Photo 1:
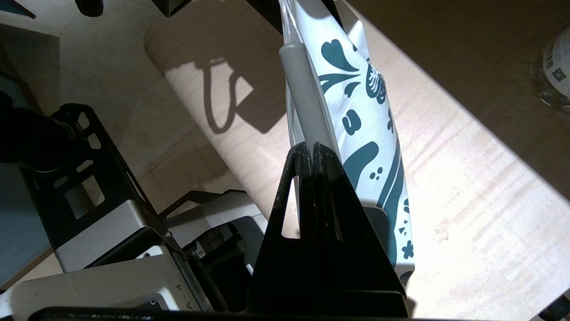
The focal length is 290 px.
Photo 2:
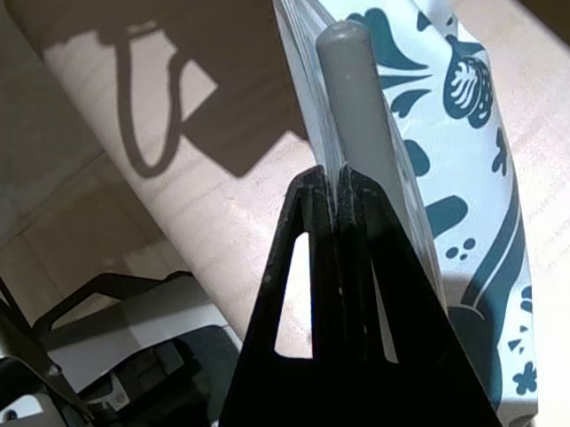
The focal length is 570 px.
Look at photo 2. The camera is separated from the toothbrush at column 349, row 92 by 12.5 centimetres.
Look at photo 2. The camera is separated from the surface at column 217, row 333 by 84.5 centimetres.
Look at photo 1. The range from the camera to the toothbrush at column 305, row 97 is 12.0 centimetres.
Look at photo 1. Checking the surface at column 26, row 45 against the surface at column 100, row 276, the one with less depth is the surface at column 100, row 276.
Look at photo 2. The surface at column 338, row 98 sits 12.6 centimetres from the camera.
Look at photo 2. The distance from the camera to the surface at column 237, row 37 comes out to 31.1 centimetres.
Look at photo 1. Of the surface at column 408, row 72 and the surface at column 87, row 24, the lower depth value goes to the surface at column 408, row 72.
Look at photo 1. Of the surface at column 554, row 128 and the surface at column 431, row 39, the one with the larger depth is the surface at column 431, row 39.
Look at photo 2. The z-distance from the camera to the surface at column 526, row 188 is 26.4 centimetres.
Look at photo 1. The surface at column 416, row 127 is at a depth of 27.2 centimetres.
